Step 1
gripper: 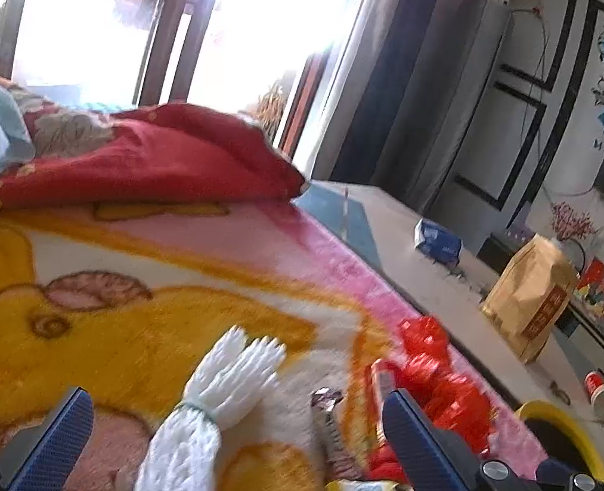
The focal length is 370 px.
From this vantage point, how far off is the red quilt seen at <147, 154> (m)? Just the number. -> 0.401
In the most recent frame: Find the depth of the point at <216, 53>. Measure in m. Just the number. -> 2.169
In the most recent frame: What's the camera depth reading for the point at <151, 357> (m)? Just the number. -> 0.210
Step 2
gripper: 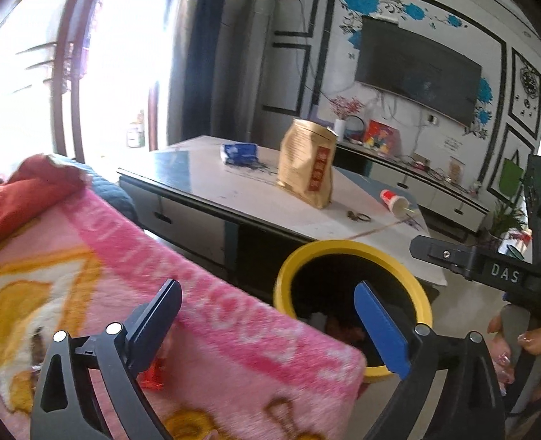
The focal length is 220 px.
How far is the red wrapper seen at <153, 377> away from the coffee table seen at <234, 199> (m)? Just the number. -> 0.581
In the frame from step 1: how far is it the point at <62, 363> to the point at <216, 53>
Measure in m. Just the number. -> 2.447
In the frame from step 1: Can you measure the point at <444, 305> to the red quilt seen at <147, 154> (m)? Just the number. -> 0.703
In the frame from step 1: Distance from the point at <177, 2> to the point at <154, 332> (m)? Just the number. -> 1.493
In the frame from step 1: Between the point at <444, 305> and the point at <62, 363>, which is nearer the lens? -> point at <62, 363>
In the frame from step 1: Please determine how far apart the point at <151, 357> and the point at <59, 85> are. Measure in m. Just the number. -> 1.458
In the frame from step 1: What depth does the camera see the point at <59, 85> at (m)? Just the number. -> 1.136
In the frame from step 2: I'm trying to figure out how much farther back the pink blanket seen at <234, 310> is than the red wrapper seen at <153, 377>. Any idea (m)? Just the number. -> 0.079
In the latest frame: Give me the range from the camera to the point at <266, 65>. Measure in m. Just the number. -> 1.821
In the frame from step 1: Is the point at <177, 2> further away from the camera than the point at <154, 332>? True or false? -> True.
